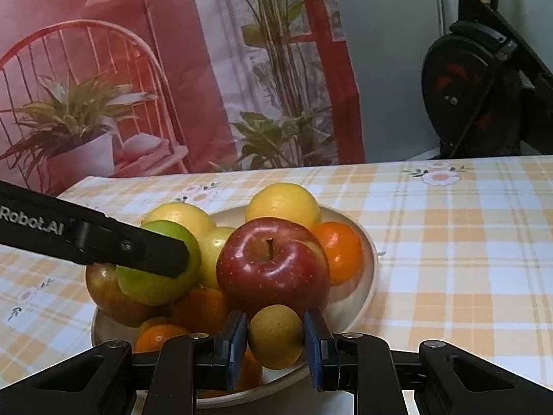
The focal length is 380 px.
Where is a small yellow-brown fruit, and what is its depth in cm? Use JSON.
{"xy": [275, 343], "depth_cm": 13.1}
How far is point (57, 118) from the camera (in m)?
0.618
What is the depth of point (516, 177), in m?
0.310
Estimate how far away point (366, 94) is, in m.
1.296
